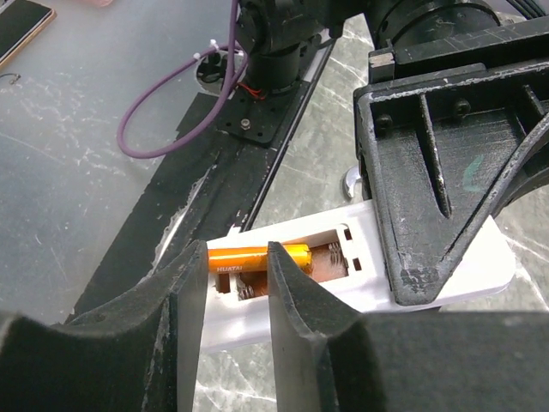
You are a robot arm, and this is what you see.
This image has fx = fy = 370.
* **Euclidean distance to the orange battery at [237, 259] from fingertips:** 0.5 centimetres
